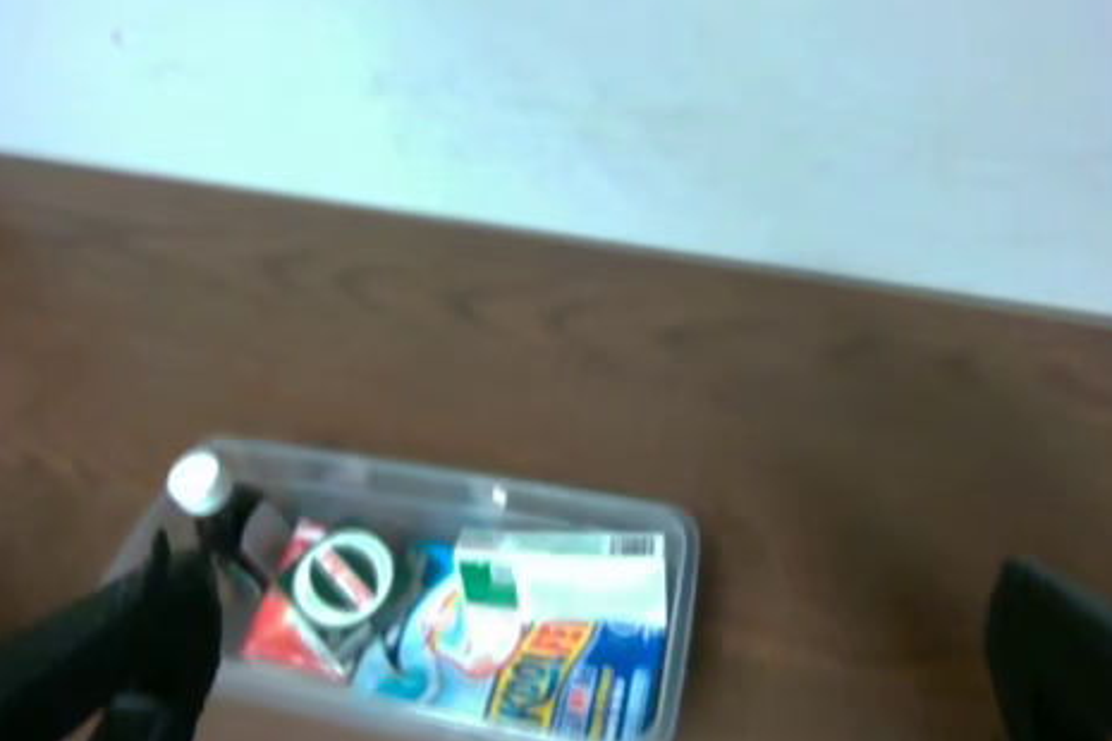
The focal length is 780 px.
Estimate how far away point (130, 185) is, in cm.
84.1
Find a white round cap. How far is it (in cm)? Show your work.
Pixel: (202, 488)
Opposite edges: (177, 463), (221, 507)
Apparent size = √((221 − 177)² + (507 − 463)²) = 62 px
Real size ≈ 3.6 cm
Distance from the camera = focal length × real size / apparent size = 780 × 3.6 / 62 = 45.3 cm
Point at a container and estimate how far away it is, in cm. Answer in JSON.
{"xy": [412, 500], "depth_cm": 46.8}
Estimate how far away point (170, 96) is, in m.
0.762
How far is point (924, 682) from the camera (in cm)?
45.1
